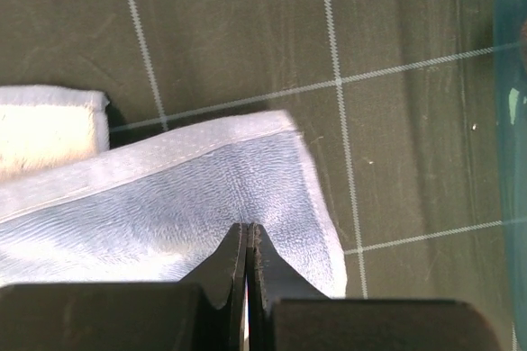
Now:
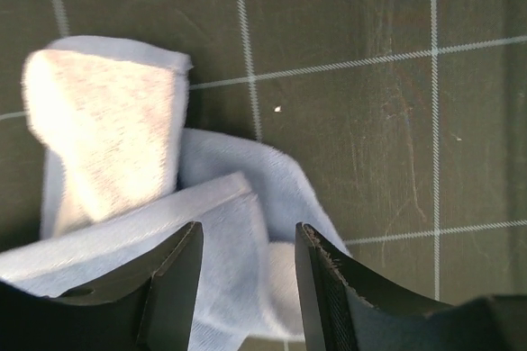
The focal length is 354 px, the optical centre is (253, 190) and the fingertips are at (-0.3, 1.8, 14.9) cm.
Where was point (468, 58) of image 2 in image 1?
[371, 86]
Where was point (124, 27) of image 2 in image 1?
[30, 77]
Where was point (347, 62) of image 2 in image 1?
[255, 97]
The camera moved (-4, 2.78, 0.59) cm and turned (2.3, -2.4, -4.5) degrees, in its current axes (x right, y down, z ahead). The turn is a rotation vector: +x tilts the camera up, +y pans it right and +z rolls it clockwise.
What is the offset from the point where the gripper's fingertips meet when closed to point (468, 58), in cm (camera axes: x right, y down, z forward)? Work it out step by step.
Same point in image 1: (371, 86)
Lens distortion: small
With the camera's turn undone = (371, 86) rotated by (-2.3, 2.4, 4.5) degrees = (394, 110)
Shift in x = 394 - 468 = -74 px
Pixels from centre = 394 - 253 = 141 px
Depth = (focal length * move right - pixels from centre * move ahead) / shift = (354 * (-4) - 141 * 0.59) / (-74) = (-1416 - 83.19) / (-74) = -1499.19 / (-74) = 20.3 cm
Right of the camera ≈ 12.5 cm
Down from the camera ≈ -7.7 cm
Offset = (right, down, depth) - fingertips = (12.5, -7.7, 20.3) - (-0.3, 1.8, 14.9) = (12.8, -9.5, 5.4) cm
If I closed now, would that point be between the fingertips? no
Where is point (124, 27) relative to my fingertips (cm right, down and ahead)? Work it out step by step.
Same point in image 1: (30, 77)
Lens distortion: small
With the camera's turn undone = (30, 77) rotated by (-2.3, 2.4, 4.5) degrees = (61, 79)
Shift in x = 61 - 124 = -63 px
Pixels from centre = 61 - 253 = -192 px
Depth = (focal length * move right - pixels from centre * move ahead) / shift = (354 * (-4) - (-192) * 0.59) / (-63) = (-1416 - (-113.28)) / (-63) = -1302.72 / (-63) = 20.7 cm
Right of the camera ≈ -7.7 cm
Down from the camera ≈ -9.7 cm
Offset = (right, down, depth) - fingertips = (-7.7, -9.7, 20.7) - (-0.3, 1.8, 14.9) = (-7.4, -11.5, 5.8) cm
If I closed now, would that point be between the fingertips? no
